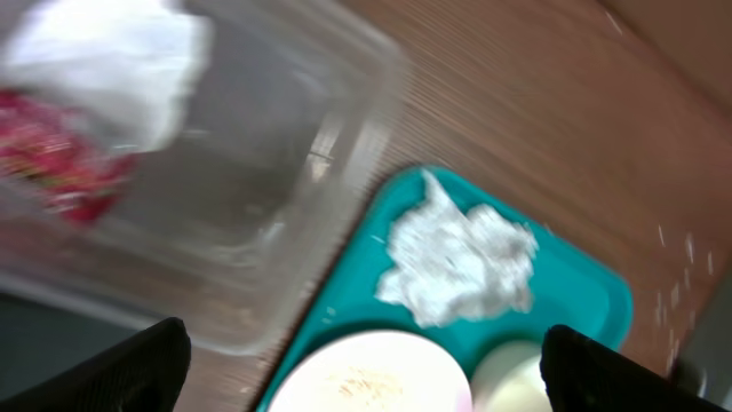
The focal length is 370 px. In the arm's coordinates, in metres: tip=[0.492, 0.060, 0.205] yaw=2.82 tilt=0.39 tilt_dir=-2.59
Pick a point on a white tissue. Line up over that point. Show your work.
White tissue: pixel (459, 276)
Spot straight below the gripper: (299, 208)
Gap right in the picture ≈ 0.134 m
Gap up in the picture ≈ -0.061 m
Picture right, in the arm's axes = (cos(yaw), sin(yaw)) = (cos(2.82), sin(2.82)) = (-0.949, 0.316)
Picture up, in the arm's axes = (-sin(yaw), cos(yaw)) = (-0.316, -0.949)
Move = gap right · picture right + gap up · picture up = 0.134 · (-0.949, 0.316) + (-0.061) · (-0.316, -0.949) = (-0.108, 0.100) m
Goal = tip + move = (0.492, 0.060) + (-0.108, 0.100) = (0.384, 0.160) m
Length of the move = √((-0.108)² + 0.100²) = 0.147 m
Lined up before moving (within 0.02 m)? 0.147 ≥ 0.02, so no
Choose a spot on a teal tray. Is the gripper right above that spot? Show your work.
Teal tray: pixel (583, 301)
Spot straight below the gripper: (299, 208)
Gap right in the picture ≈ 0.285 m
Gap up in the picture ≈ -0.104 m
Picture right, in the arm's axes = (cos(yaw), sin(yaw)) = (cos(2.82), sin(2.82)) = (-0.949, 0.316)
Picture up, in the arm's axes = (-sin(yaw), cos(yaw)) = (-0.316, -0.949)
Move = gap right · picture right + gap up · picture up = 0.285 · (-0.949, 0.316) + (-0.104) · (-0.316, -0.949) = (-0.238, 0.189) m
Goal = tip + move = (0.492, 0.060) + (-0.238, 0.189) = (0.254, 0.249) m
Length of the move = √((-0.238)² + 0.189²) = 0.304 m
Lined up (within 0.02 m)? 0.304 ≥ 0.02, so no
